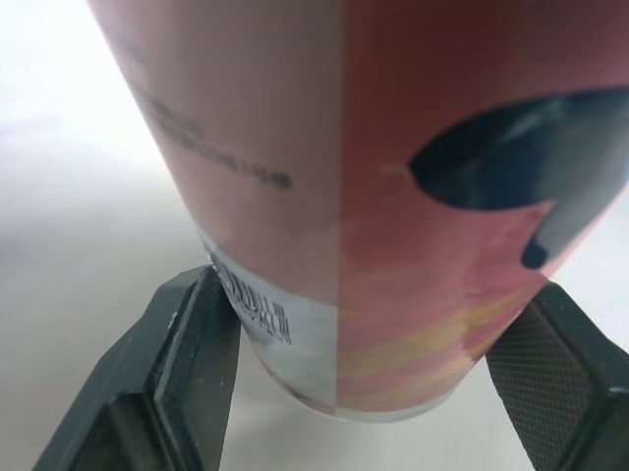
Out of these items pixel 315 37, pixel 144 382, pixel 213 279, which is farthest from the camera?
pixel 213 279

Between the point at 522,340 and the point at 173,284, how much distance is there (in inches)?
2.60

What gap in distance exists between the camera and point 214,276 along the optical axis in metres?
0.075

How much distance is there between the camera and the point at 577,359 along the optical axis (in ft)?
0.198

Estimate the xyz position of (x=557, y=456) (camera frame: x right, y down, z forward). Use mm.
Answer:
(41, 37, 65)

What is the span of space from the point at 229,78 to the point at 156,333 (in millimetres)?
42

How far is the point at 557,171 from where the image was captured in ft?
0.143

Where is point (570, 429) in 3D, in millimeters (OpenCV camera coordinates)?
(41, 31, 62)

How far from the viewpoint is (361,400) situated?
71 mm

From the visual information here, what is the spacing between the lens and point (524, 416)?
0.239ft

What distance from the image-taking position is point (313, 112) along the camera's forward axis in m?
0.037

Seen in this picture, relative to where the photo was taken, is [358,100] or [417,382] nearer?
[358,100]

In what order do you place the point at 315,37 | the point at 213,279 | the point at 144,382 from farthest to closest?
the point at 213,279, the point at 144,382, the point at 315,37

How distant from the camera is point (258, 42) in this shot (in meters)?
0.034

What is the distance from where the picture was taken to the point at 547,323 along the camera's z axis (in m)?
0.066

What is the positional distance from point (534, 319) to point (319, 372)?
0.039 meters

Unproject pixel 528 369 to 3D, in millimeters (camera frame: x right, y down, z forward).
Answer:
(40, 24, 71)

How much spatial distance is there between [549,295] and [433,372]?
26 mm

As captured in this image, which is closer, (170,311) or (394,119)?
(394,119)

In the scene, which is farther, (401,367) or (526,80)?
(401,367)

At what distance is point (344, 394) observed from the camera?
70mm
